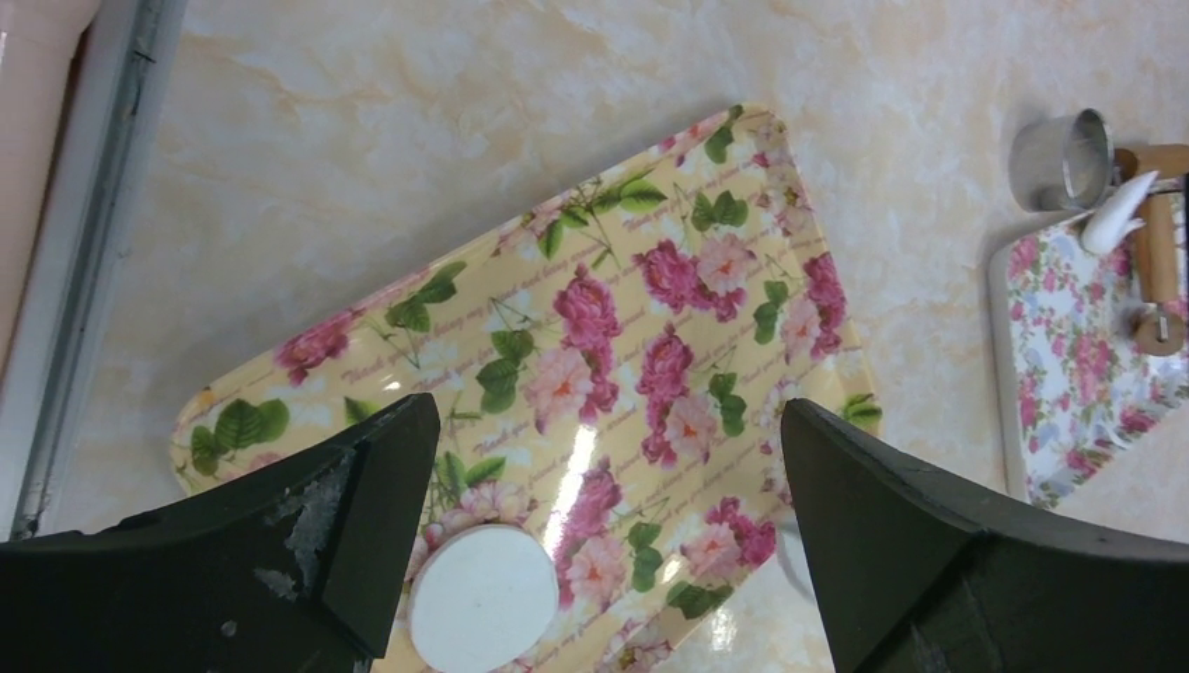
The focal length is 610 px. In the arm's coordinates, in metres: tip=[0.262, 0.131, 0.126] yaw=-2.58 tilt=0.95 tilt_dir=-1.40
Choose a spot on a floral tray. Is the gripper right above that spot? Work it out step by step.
Floral tray: at (613, 337)
Spot straight below the gripper: (479, 379)
Offset right in the image ≈ 0.061 m
Offset up in the image ≈ 0.017 m
Image right, in the arm's axes = (cos(yaw), sin(yaw)) = (cos(-2.58), sin(-2.58)) = (-0.846, -0.533)
Image up, in the arm's axes = (-sin(yaw), cos(yaw)) = (0.533, -0.846)
Move = offset right × image right + offset up × image up = 0.061 × (-0.846, -0.533) + 0.017 × (0.533, -0.846) = (-0.043, -0.047) m
Target = tip + move = (0.262, 0.131) + (-0.043, -0.047) = (0.219, 0.084) m
Length of the move = √((-0.043)² + (-0.047)²) = 0.064 m
Lined up (within 0.02 m)? 0.064 ≥ 0.02, so no
